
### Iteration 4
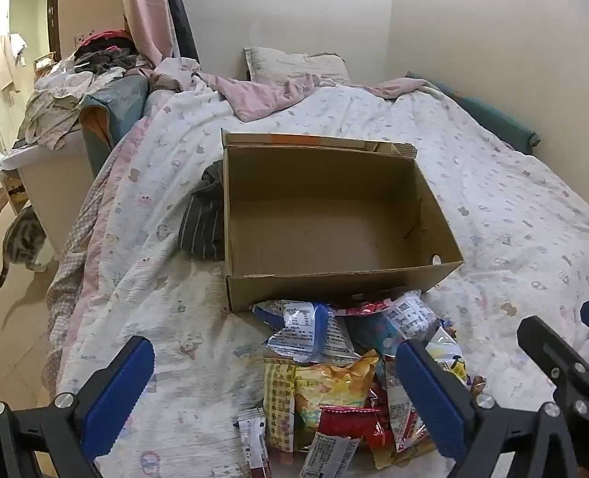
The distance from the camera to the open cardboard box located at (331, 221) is 17.1 inches.

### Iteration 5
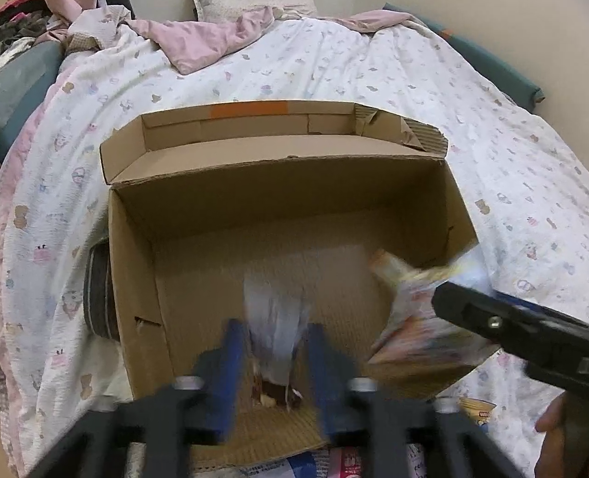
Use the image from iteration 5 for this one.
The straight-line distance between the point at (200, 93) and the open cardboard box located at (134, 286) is 16.1 inches.

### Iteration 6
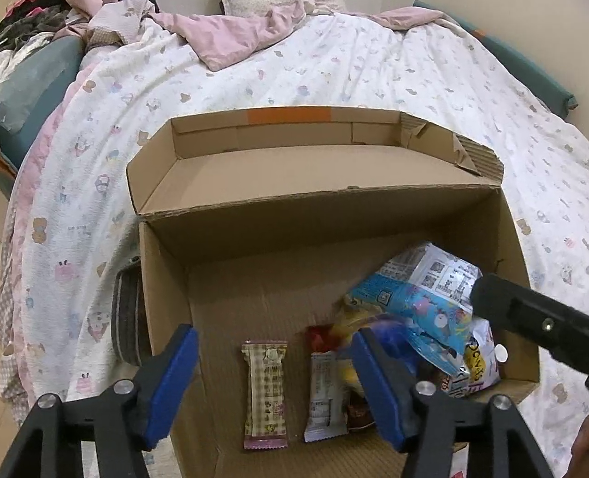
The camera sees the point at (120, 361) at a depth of 8.4 inches.
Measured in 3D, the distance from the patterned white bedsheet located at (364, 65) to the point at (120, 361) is 27.9 inches.
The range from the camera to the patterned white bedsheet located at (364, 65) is 22.0 inches.

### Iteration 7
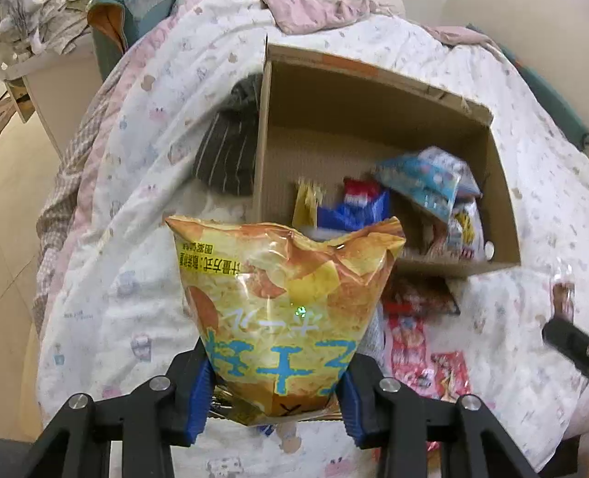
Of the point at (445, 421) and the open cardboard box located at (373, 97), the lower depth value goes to the point at (445, 421).
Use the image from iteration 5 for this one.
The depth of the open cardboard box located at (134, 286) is 6.6 inches.
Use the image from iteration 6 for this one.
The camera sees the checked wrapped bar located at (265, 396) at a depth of 8.0 inches.

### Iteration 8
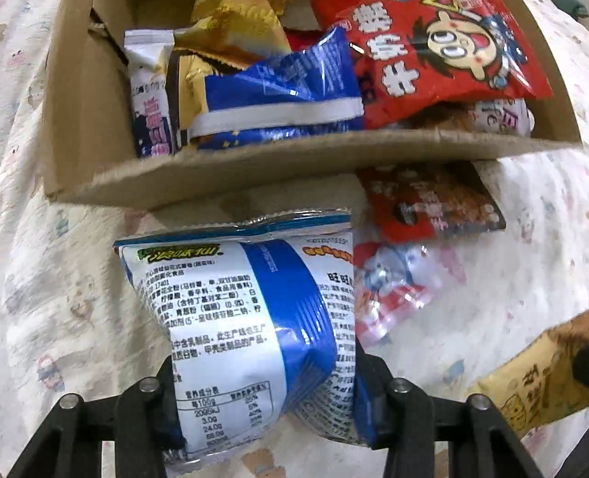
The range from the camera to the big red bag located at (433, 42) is 4.3 inches.
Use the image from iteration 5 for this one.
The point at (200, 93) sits 17.4 inches from the camera.
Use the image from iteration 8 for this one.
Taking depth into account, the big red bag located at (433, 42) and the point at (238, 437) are 7.5 inches apart.

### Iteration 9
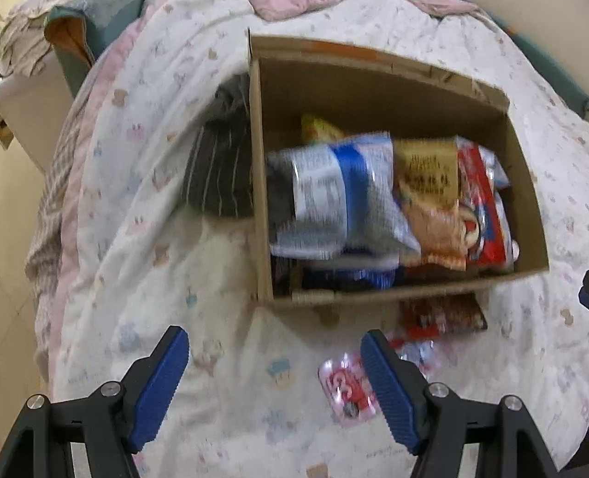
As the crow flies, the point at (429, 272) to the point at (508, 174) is 6.5 inches.
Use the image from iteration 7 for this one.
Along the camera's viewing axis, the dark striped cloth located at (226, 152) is 11.6 inches out.
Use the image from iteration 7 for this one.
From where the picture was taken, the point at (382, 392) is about 2.9 inches away.
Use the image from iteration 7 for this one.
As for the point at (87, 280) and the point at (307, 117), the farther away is the point at (307, 117).
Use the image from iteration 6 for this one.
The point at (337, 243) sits 10.5 inches from the camera.
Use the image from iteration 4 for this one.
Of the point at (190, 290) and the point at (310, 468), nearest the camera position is the point at (310, 468).
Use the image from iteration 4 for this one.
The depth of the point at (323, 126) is 29.6 inches.
